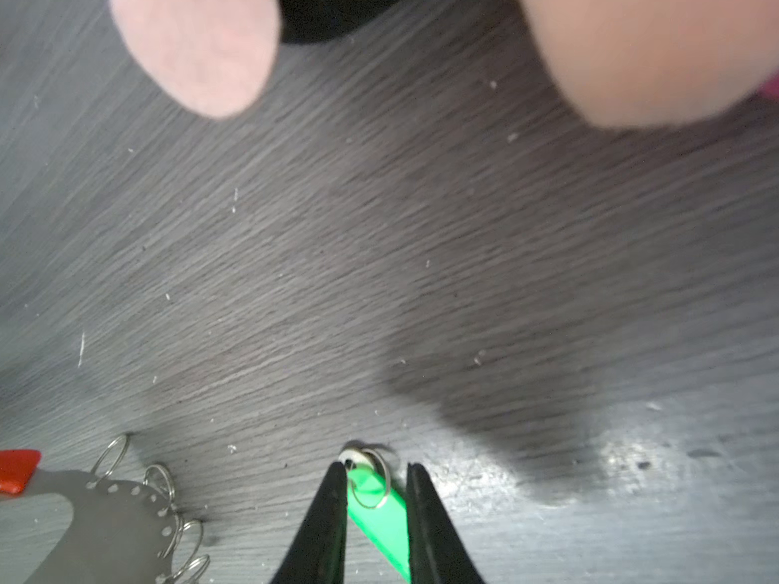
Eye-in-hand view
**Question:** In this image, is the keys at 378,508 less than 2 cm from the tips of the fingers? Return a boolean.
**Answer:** false

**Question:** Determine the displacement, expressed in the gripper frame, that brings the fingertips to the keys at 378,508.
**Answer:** 0.2 cm right, 3.2 cm down and 1.2 cm forward

